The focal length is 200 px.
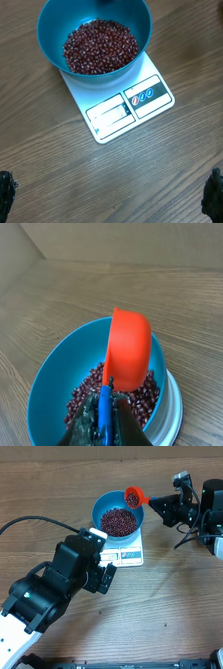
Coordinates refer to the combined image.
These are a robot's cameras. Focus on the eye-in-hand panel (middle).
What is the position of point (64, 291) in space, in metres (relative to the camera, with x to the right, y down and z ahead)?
(-0.141, -0.130, 0.604)

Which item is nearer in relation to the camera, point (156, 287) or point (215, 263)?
point (215, 263)

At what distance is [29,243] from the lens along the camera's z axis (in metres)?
0.85

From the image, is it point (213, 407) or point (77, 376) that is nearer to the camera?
point (213, 407)

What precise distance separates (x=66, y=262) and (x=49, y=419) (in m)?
0.63

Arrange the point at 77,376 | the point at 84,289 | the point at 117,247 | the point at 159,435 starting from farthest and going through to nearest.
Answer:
the point at 84,289, the point at 117,247, the point at 77,376, the point at 159,435

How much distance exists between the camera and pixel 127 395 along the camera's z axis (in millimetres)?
241

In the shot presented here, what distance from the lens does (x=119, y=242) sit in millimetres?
480

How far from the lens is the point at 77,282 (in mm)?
604

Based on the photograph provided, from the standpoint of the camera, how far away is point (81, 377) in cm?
29.7

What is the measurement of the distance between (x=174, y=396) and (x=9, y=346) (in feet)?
1.59

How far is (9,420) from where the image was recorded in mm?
384

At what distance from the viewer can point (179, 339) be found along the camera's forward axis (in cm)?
31.7

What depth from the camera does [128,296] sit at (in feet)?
1.45

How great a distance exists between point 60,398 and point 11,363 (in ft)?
0.97

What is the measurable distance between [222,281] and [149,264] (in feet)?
0.60

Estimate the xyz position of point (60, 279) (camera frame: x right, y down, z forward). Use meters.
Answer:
(-0.168, -0.182, 0.668)
